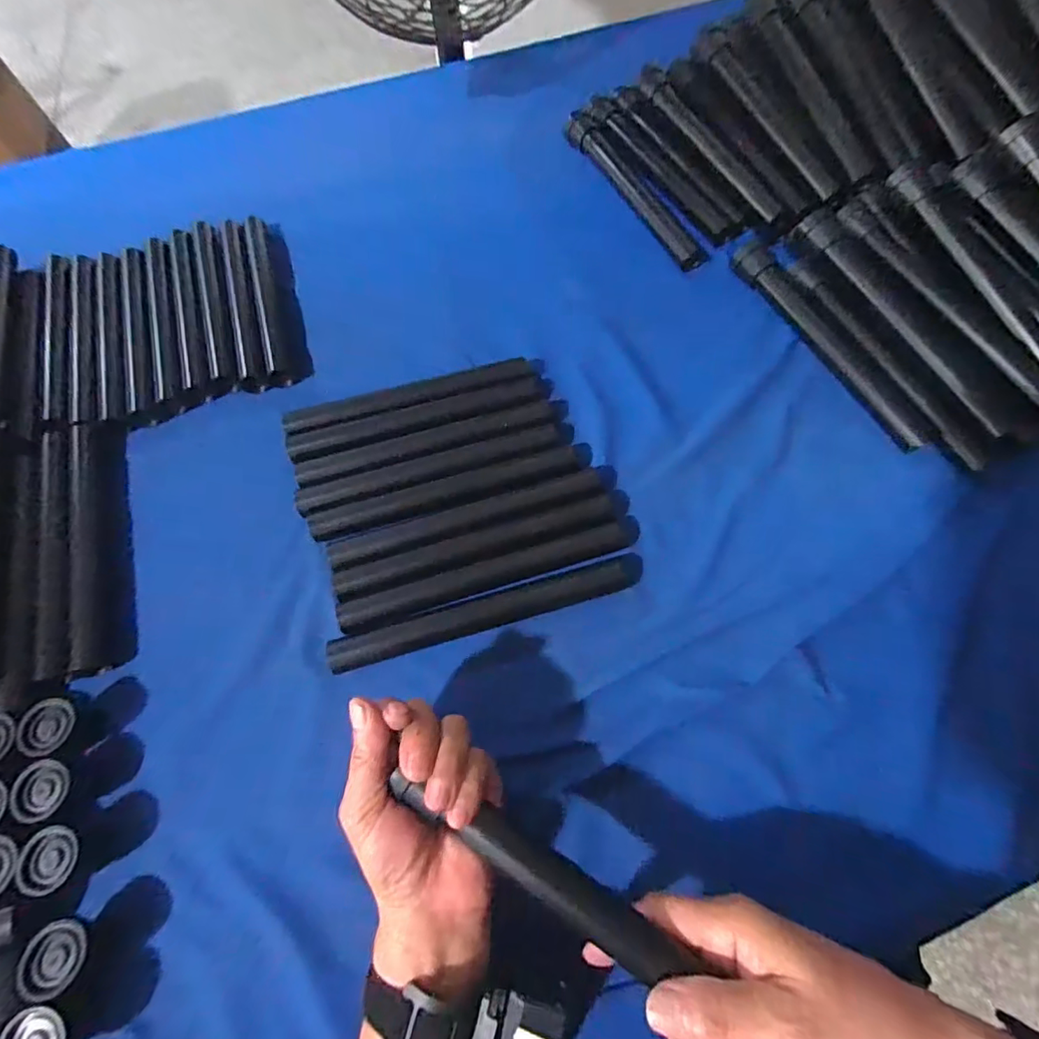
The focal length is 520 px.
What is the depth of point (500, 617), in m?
0.376
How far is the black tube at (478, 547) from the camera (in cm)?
40.5
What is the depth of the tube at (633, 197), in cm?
55.4
